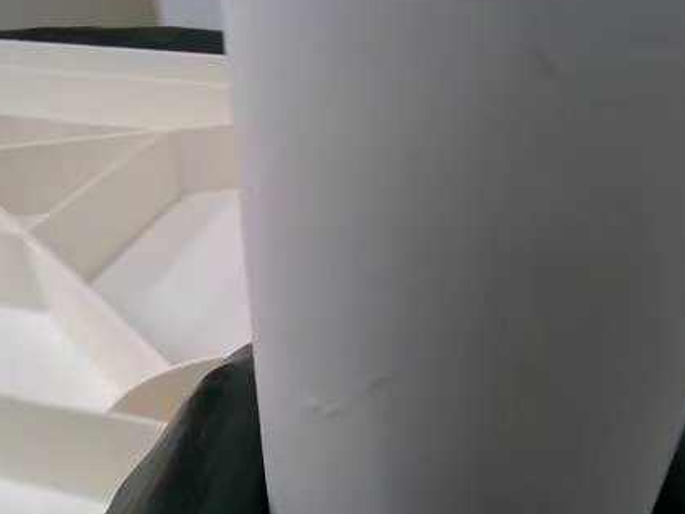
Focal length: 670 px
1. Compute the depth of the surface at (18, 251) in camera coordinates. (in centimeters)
The surface at (18, 251) has a depth from the camera of 24.5 cm.
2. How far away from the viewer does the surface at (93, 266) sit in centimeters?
From where the picture was taken, the surface at (93, 266) is about 26.3 cm away.
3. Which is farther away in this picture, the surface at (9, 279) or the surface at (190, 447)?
Of the surface at (9, 279) and the surface at (190, 447), the more remote from the camera is the surface at (9, 279).
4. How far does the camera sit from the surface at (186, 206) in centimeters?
The camera sees the surface at (186, 206) at a depth of 31.6 cm.
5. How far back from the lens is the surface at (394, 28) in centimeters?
The scene depth at the surface at (394, 28) is 4.7 cm.
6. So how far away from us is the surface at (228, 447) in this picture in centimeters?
Looking through the camera, the surface at (228, 447) is about 6.1 cm away.
